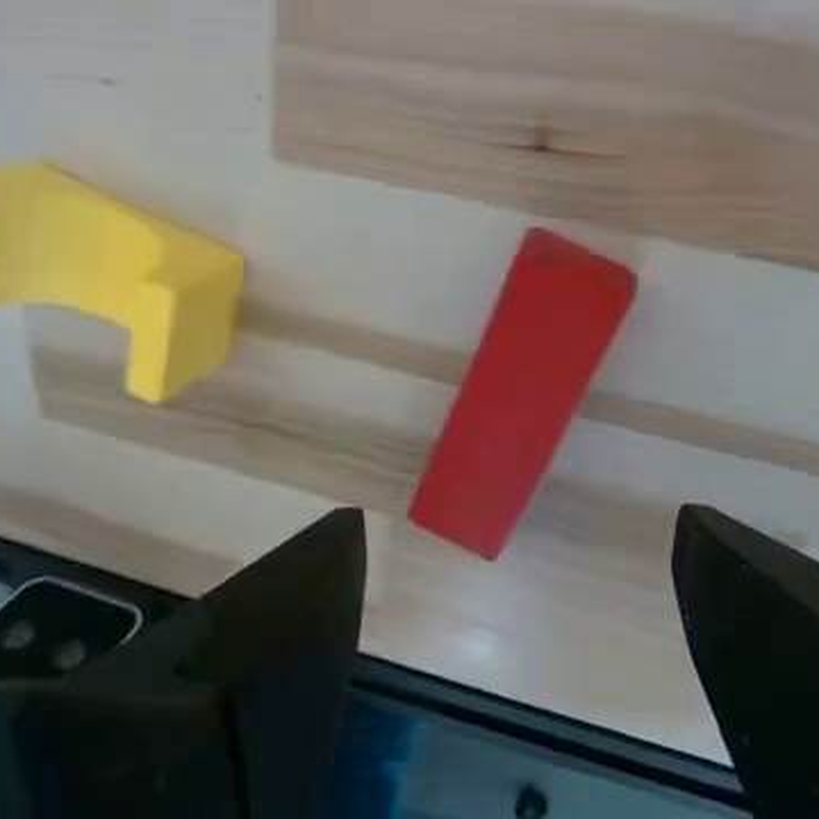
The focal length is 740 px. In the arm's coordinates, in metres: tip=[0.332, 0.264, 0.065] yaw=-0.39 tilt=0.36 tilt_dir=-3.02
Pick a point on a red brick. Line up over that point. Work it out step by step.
Red brick: at (524, 387)
Going straight down, the gripper lands at: (586, 377)
Offset right in the image ≈ -0.012 m
Offset up in the image ≈ -0.004 m
Image right, in the arm's axes = (cos(yaw), sin(yaw)) = (cos(-0.39), sin(-0.39)) = (0.925, -0.380)
Image up, in the arm's axes = (-sin(yaw), cos(yaw)) = (0.380, 0.925)
Move = offset right × image right + offset up × image up = -0.012 × (0.925, -0.380) + (-0.004) × (0.380, 0.925) = (-0.013, 0.001) m
Goal = tip + move = (0.332, 0.264) + (-0.013, 0.001) = (0.319, 0.265) m
Length of the move = √((-0.013)² + 0.001²) = 0.013 m
Already lined up (within 0.02 m)? 0.013 < 0.02, so yes
